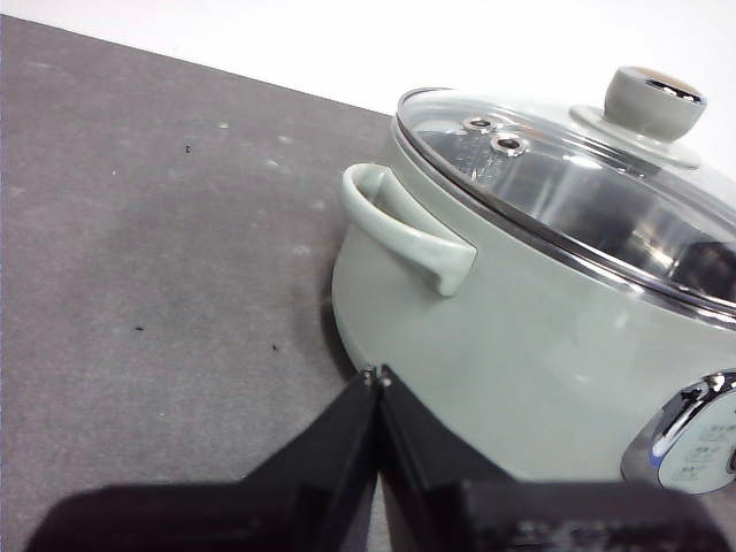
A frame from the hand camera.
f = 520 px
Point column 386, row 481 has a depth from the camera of 10.8 cm.
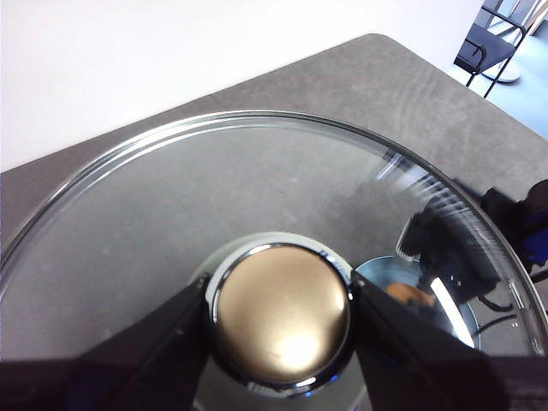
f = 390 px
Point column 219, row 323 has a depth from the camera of 10.2 cm.
